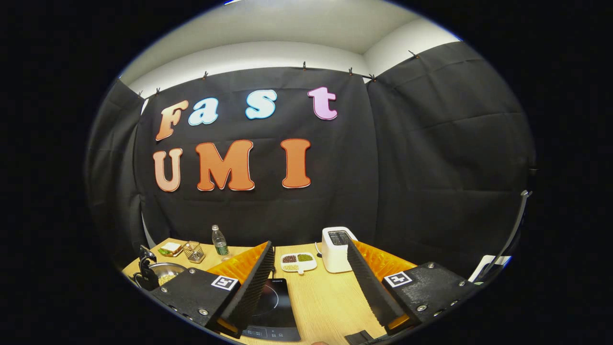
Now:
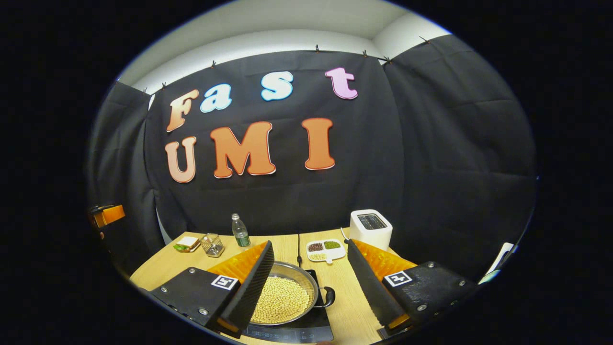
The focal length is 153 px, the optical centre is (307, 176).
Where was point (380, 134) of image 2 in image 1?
[355, 154]
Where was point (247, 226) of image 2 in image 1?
[226, 237]
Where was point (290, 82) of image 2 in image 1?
[273, 101]
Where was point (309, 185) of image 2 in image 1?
[285, 201]
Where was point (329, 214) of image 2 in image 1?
[303, 230]
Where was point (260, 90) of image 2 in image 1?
[244, 107]
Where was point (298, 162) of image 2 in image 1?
[276, 180]
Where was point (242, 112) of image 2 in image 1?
[226, 128]
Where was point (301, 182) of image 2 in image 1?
[278, 198]
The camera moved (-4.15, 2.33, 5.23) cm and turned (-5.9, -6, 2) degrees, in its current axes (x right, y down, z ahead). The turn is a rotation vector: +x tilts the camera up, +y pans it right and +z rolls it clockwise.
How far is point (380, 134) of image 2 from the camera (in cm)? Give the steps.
In image 1: (355, 154)
Lens distortion: too large to triangulate
Depth ≈ 80.5 cm
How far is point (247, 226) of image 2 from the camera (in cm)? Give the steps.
In image 1: (226, 237)
Lens distortion: too large to triangulate
Depth ≈ 79.5 cm
